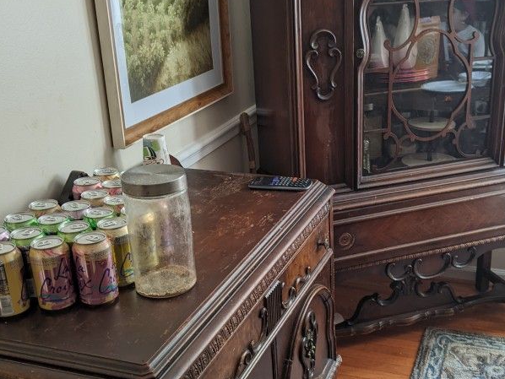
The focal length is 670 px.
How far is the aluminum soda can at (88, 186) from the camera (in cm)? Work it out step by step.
Edge pixels: (72, 193), (99, 179)
Physical span ≈ 5.9 cm
Span in pixels = √((99 - 72)² + (193 - 179)²) = 30 px
Distance = focal length · physical span / span in pixels = 670 · 5.9 / 30 = 131.8 cm
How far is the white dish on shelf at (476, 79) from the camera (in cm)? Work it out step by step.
Edge pixels: (457, 78), (490, 80)
Physical span ≈ 10.8 cm
Span in pixels = √((490 - 457)² + (80 - 78)²) = 33 px
Distance = focal length · physical span / span in pixels = 670 · 10.8 / 33 = 219.3 cm
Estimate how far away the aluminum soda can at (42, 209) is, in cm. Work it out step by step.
Edge pixels: (28, 210), (58, 202)
Physical span ≈ 5.4 cm
Span in pixels = √((58 - 28)² + (210 - 202)²) = 31 px
Distance = focal length · physical span / span in pixels = 670 · 5.4 / 31 = 116.7 cm
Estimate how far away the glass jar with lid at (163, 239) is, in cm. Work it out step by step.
Edge pixels: (151, 162), (169, 297)
Physical span ≈ 22.0 cm
Span in pixels = √((169 - 151)² + (297 - 162)²) = 136 px
Distance = focal length · physical span / span in pixels = 670 · 22.0 / 136 = 108.4 cm
